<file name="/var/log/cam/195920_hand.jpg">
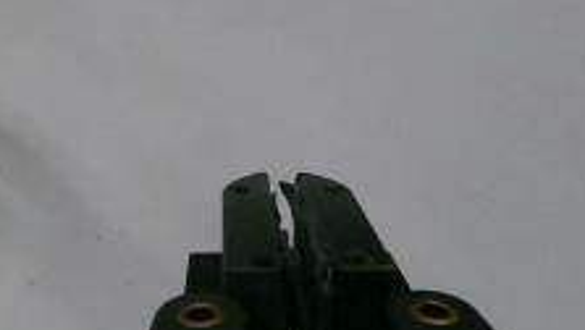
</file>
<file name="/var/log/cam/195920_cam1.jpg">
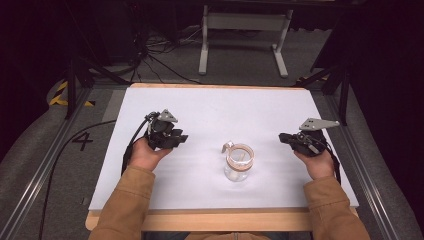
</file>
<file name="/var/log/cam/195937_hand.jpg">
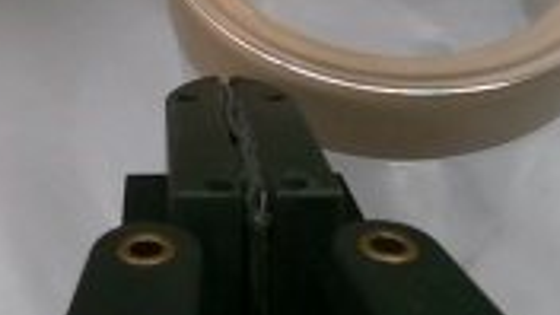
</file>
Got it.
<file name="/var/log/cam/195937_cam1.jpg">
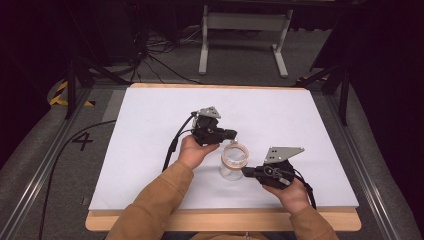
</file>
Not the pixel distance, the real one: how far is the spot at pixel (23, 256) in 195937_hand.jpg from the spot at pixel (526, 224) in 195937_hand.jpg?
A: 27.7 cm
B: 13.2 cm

B

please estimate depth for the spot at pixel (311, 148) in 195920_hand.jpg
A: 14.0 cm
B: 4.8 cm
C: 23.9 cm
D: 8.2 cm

C

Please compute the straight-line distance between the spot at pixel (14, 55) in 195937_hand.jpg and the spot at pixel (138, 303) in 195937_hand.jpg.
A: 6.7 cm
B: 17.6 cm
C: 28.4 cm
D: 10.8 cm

B

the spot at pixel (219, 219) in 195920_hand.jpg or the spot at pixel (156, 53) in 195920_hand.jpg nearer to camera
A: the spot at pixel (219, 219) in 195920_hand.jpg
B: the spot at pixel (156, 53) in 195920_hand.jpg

A

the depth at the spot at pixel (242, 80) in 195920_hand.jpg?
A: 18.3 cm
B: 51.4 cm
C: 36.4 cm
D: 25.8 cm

D

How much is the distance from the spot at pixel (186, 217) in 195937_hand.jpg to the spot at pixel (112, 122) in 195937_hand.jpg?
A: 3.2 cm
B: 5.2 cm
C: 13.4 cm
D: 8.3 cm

C

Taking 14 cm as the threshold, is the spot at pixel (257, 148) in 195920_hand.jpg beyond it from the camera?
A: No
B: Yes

B

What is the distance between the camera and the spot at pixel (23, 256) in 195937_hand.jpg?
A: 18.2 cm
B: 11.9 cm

A

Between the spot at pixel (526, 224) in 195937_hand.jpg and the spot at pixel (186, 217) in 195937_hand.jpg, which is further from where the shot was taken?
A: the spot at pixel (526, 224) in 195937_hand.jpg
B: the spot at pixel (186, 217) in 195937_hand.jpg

A

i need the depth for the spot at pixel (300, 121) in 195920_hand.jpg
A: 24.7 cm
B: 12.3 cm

A

